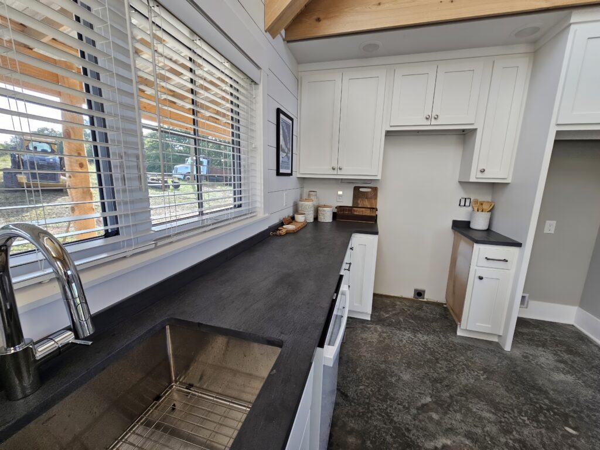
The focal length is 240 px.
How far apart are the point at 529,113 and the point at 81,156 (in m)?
2.86

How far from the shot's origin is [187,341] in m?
0.85

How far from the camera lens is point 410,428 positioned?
1.40 m

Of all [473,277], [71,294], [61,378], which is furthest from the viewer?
[473,277]

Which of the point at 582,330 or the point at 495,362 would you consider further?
the point at 582,330

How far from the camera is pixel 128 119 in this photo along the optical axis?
2.67 feet

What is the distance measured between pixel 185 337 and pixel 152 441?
0.90 ft

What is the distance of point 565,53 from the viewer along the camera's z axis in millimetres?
1624

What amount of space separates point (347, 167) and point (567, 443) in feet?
7.68

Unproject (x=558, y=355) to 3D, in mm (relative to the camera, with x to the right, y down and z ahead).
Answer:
(2120, 1068, 1996)

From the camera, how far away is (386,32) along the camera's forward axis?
1.83m

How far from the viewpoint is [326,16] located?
6.11ft

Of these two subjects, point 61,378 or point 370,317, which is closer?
point 61,378

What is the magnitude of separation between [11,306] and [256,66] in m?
1.58

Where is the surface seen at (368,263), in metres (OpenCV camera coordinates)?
(0.65, 0.37, 2.30)

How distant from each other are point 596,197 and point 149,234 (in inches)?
138

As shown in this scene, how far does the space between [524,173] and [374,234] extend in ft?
4.13

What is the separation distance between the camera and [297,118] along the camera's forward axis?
2.49m

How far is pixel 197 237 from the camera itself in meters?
1.13

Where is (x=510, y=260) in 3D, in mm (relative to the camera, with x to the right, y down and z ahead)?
(1701, 287, 1973)

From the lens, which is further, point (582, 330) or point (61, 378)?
point (582, 330)

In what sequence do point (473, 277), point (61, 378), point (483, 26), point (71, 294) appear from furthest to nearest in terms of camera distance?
point (473, 277) → point (483, 26) → point (61, 378) → point (71, 294)

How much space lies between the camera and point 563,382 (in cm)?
173
